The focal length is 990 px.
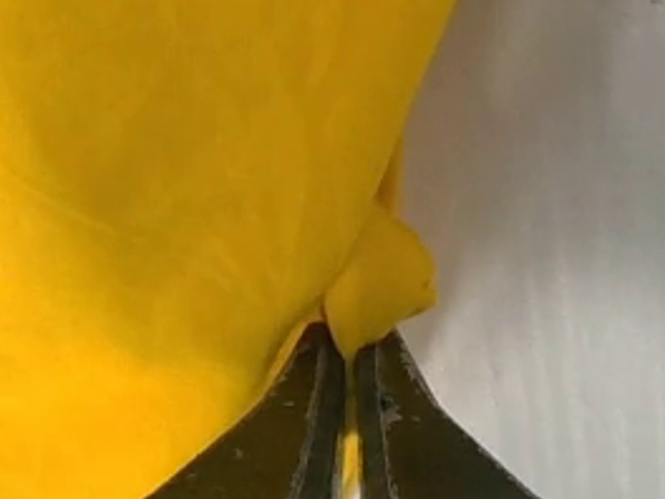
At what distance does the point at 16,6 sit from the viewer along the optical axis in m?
0.140

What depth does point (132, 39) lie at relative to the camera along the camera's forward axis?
0.452ft

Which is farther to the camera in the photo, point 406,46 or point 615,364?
point 615,364

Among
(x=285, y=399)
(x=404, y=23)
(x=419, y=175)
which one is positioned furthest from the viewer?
(x=419, y=175)

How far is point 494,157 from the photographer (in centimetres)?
14.7

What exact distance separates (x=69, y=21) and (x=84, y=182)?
2.6cm

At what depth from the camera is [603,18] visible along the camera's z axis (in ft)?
0.415

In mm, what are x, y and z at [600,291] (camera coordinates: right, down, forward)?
(42, 6, 153)

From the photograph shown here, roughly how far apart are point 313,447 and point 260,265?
0.177ft

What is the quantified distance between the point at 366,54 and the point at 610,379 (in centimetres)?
7.1

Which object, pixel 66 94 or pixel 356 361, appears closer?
pixel 356 361

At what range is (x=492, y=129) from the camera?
0.144m

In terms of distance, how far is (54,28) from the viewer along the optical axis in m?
0.140

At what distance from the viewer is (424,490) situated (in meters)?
0.085

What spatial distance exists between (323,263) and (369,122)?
0.021 meters

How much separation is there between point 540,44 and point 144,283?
72mm

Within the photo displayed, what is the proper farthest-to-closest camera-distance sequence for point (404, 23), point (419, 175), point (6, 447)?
1. point (6, 447)
2. point (419, 175)
3. point (404, 23)

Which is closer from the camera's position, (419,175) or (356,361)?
(356,361)

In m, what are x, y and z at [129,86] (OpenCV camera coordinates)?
(-0.029, -0.023, 0.142)

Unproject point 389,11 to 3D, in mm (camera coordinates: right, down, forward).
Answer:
(7, -31, 128)

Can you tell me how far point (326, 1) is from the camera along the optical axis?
0.420 ft

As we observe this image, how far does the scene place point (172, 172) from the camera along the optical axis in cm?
14.7
